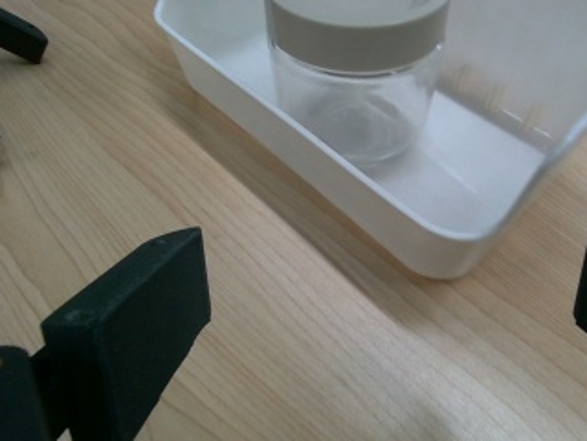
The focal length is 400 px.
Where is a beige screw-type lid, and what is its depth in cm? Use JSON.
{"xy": [349, 35], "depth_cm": 14.4}
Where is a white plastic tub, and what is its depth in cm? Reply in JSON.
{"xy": [545, 57], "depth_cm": 21.2}
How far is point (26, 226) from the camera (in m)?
0.20
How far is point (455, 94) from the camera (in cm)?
25.5
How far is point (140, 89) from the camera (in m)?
0.26
